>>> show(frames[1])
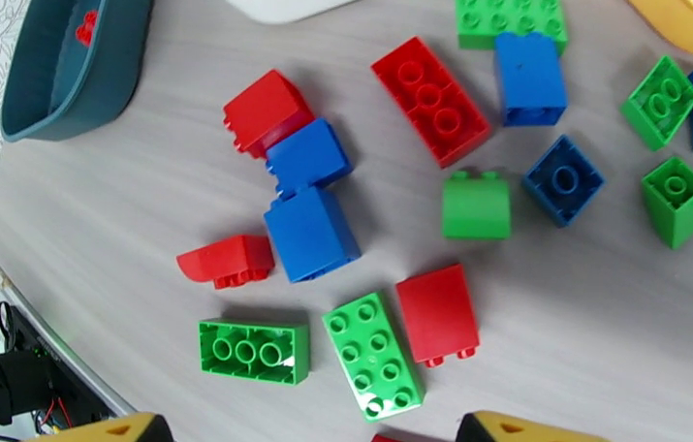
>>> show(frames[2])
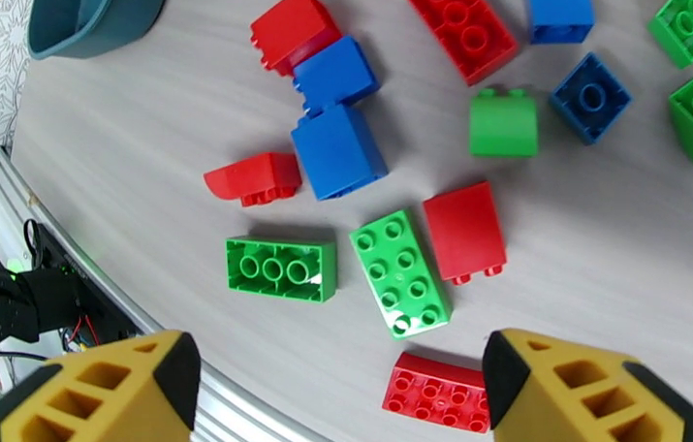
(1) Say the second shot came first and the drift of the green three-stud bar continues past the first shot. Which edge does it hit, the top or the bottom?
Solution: the bottom
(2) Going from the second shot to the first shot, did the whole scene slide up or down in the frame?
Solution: down
